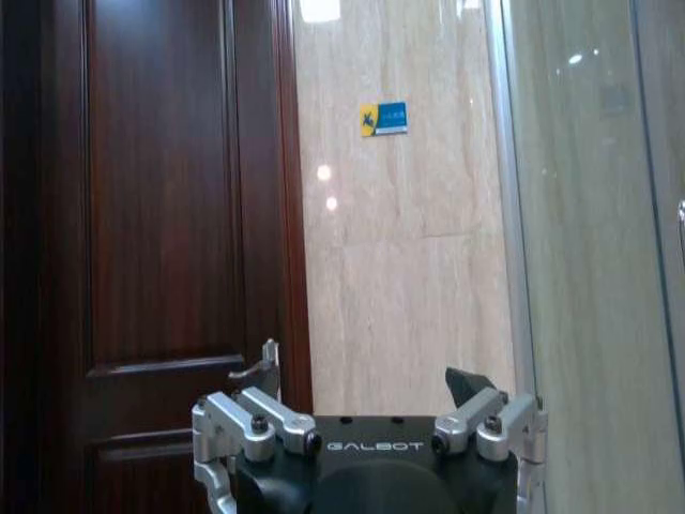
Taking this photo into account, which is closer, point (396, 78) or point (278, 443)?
point (278, 443)

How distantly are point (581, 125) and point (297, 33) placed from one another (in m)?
0.673

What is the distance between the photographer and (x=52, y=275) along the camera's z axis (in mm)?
961

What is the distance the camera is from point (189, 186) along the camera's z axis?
97.6 cm

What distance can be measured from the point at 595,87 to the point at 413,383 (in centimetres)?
58.5

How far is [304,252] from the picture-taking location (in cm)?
84.4

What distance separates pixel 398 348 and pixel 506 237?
336 mm

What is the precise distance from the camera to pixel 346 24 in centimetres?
90.1

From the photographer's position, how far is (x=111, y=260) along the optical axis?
3.165 ft

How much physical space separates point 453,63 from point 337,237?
453 mm

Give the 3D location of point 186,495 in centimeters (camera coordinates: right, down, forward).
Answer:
(-42.0, 46.7, 92.1)

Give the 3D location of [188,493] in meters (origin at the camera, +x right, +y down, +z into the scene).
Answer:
(-0.414, 0.462, 0.920)

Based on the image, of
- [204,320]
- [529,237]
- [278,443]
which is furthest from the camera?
[204,320]

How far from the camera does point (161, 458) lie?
3.039ft

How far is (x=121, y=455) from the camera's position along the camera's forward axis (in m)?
0.927

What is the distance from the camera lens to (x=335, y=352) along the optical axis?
2.791 ft

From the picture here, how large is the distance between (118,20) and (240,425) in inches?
48.08

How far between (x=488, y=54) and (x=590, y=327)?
0.568 meters

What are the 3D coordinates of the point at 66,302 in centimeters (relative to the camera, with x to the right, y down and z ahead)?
(-76.7, 8.5, 95.6)

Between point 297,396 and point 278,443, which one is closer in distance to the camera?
point 278,443

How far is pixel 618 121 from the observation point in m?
0.566

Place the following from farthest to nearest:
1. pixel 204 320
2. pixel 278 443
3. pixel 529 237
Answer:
1. pixel 204 320
2. pixel 529 237
3. pixel 278 443

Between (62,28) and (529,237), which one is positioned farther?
(62,28)
